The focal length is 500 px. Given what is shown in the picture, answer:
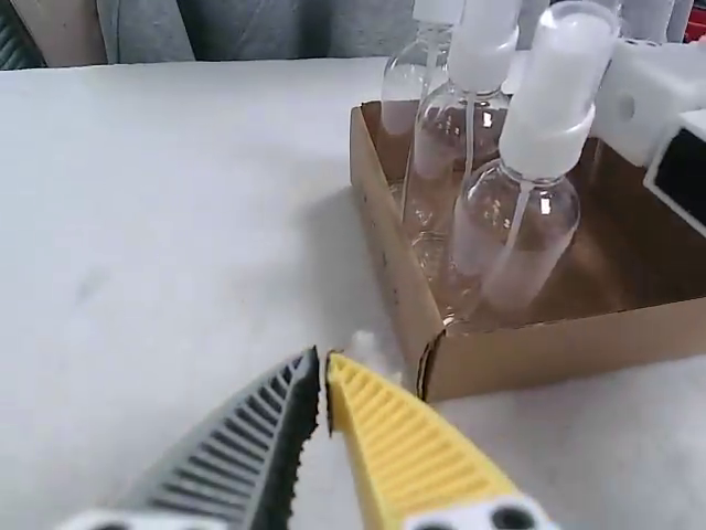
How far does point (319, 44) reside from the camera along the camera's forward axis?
47.1 centimetres

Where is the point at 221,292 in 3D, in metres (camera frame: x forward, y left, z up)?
(0.265, 0.071, -0.014)

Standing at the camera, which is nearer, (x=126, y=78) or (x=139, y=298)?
(x=139, y=298)

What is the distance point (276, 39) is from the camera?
1.534 ft

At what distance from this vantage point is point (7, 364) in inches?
9.08

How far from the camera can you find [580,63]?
120 mm

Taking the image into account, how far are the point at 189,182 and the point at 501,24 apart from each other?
23.0 cm

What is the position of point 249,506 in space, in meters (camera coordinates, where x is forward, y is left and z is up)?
(0.080, 0.017, -0.038)

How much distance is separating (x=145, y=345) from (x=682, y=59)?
0.830ft

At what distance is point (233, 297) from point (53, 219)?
0.435 feet

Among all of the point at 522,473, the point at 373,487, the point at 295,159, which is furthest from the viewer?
the point at 295,159

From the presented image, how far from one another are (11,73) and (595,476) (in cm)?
52.8

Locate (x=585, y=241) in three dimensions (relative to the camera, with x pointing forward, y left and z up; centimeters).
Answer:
(29.5, -13.6, 1.5)

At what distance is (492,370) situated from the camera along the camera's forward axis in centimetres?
21.0

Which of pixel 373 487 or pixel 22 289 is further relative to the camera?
pixel 22 289

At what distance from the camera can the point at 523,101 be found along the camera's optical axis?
0.136 metres

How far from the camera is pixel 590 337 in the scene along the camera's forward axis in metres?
0.204

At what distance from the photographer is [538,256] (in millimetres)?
177

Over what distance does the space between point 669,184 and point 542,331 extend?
6.7 centimetres

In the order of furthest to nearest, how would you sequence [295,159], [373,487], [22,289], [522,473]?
[295,159]
[22,289]
[522,473]
[373,487]

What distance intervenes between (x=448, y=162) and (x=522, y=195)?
5.8 centimetres

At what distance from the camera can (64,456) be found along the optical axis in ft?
0.662

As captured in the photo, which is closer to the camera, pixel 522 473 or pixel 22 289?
pixel 522 473
